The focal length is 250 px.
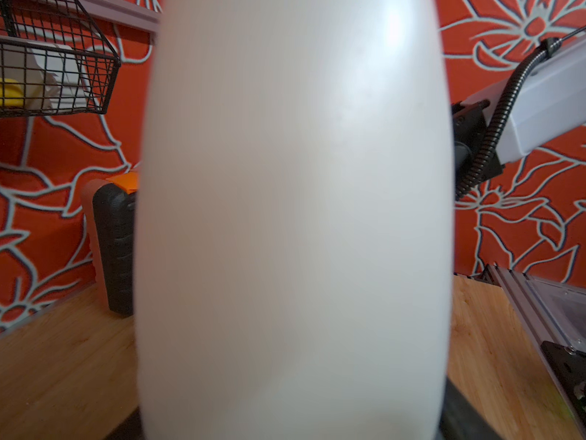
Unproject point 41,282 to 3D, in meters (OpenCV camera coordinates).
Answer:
(-0.376, 0.087, 0.403)

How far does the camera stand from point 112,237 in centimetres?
30.8

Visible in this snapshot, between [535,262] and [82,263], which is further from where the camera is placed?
[535,262]

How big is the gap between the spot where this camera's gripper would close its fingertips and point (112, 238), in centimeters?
30.6

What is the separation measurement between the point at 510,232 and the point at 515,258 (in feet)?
0.220

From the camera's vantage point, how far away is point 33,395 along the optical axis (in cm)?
29.2

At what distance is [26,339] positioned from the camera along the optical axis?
1.137 feet

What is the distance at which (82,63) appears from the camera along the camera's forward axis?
257mm

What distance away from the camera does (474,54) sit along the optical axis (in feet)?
1.441

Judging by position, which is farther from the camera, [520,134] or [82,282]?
[82,282]

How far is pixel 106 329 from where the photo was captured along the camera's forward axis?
0.364 meters

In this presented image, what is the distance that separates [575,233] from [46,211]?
3.187 ft

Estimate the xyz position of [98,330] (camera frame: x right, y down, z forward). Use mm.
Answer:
(-264, 141, 362)

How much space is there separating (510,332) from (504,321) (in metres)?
0.023

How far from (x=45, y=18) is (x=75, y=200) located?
0.756 ft

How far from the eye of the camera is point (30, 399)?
0.944 feet

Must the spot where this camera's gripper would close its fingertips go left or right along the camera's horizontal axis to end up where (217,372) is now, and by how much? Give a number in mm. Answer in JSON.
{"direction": "left", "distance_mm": 24}

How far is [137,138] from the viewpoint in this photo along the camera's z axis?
0.491 metres

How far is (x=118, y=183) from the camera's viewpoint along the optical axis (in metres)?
0.304

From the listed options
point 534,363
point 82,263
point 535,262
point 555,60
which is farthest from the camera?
point 535,262

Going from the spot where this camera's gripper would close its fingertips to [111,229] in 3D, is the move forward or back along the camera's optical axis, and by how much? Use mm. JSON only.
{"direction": "forward", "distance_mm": 205}

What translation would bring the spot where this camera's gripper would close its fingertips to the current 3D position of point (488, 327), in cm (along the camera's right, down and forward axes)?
(32.6, 12.4, 30.2)

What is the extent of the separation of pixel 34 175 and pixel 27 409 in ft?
0.886

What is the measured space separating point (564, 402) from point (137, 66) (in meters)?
0.811

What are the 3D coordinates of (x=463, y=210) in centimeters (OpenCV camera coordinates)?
(40.3, -2.2, 55.1)

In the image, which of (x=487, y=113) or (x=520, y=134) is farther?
(x=487, y=113)

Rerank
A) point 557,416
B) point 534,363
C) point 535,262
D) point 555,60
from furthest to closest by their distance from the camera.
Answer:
point 535,262
point 534,363
point 557,416
point 555,60
